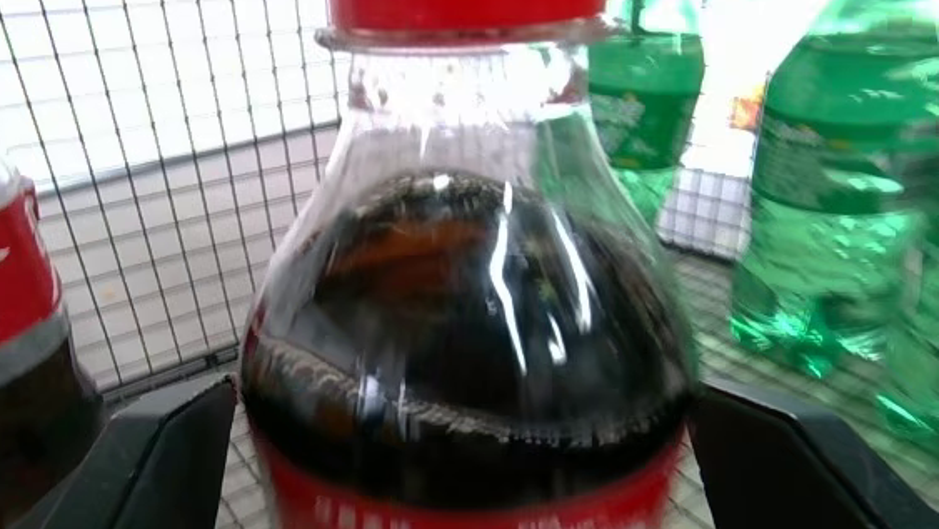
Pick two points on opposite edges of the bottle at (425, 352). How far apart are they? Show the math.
True size ~ 6.0 cm
Edges: (242, 352), (696, 352)
Apparent size = 696 - 242 = 454 px
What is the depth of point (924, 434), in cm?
21.8
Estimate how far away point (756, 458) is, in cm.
8.1
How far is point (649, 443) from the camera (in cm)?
8.0
